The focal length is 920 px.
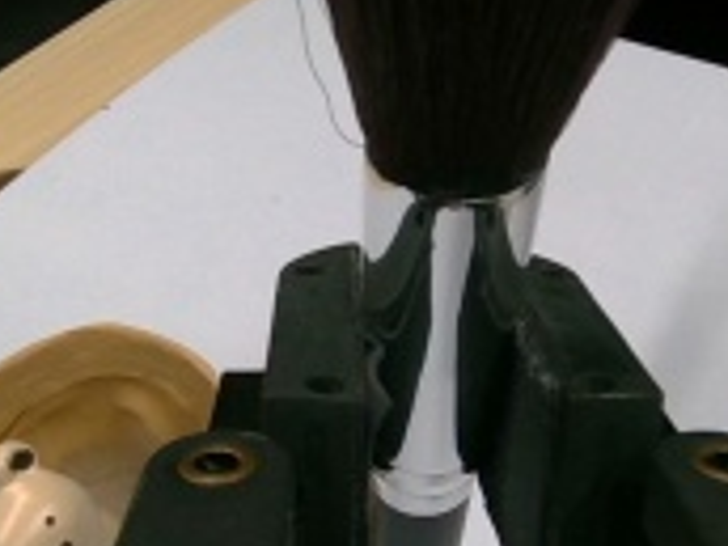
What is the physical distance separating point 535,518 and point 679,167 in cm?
37.1

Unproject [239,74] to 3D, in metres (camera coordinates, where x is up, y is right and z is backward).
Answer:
(0.099, -0.063, -0.467)

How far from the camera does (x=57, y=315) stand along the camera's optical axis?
344 mm

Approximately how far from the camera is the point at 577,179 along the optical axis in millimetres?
414

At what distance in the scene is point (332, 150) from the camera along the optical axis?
1.390ft

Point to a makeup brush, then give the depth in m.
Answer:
(446, 91), 0.074 m

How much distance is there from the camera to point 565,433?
7.8cm

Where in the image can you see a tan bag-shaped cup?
[48, 455]

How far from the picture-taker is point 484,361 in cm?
9.2

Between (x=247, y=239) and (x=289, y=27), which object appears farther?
(x=289, y=27)

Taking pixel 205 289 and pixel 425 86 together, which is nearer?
pixel 425 86

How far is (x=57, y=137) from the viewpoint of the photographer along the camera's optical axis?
1.521 ft

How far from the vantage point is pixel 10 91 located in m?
0.49

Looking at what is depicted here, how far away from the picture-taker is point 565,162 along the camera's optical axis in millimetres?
422

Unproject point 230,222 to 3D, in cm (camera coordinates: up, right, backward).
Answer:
(2.1, -5.6, -38.5)

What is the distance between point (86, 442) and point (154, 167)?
18.5cm

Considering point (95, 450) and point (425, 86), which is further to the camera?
point (95, 450)

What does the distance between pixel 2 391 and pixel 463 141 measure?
0.18m

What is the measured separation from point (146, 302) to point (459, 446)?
0.884 feet
